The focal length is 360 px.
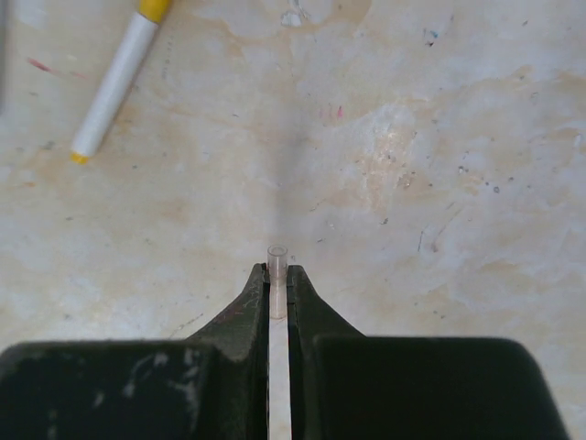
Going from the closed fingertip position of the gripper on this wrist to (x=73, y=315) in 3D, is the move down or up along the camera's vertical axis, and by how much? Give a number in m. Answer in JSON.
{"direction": "down", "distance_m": 0.034}

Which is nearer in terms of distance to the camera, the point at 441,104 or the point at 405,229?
the point at 441,104

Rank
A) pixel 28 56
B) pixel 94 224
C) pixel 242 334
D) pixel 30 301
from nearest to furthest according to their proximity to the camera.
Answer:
1. pixel 242 334
2. pixel 28 56
3. pixel 94 224
4. pixel 30 301

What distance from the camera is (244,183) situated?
17.4cm

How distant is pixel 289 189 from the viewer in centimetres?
17.5

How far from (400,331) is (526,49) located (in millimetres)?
151

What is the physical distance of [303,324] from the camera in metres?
0.085

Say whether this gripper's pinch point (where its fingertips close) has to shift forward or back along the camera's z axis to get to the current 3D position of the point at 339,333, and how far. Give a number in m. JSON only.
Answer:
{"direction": "back", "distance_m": 0.070}

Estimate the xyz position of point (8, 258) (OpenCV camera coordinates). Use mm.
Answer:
(-156, 19, 195)

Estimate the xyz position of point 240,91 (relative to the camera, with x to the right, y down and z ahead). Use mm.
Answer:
(-23, -58, 158)

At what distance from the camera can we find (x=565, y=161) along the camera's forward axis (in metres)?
0.165

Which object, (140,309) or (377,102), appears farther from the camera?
(140,309)

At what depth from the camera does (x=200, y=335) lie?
80mm

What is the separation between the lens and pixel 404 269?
0.621 feet

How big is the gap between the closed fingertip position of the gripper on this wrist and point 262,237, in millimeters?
40

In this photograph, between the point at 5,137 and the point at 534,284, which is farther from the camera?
the point at 534,284

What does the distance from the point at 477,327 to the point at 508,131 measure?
0.109m

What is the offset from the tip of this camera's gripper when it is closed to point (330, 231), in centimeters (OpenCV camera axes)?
(2.3, -1.6, 3.3)

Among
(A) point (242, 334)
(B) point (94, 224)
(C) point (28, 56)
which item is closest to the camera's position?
(A) point (242, 334)

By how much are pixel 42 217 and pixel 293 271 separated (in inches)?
5.56

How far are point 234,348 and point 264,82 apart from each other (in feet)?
0.402

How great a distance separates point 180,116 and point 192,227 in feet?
0.180

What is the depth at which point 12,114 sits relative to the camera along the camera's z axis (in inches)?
6.48

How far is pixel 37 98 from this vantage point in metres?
0.162

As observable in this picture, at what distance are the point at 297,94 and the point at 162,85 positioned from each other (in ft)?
0.196

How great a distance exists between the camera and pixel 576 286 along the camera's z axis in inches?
7.49

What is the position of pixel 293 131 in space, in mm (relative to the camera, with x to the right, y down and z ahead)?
(0, -42, 164)
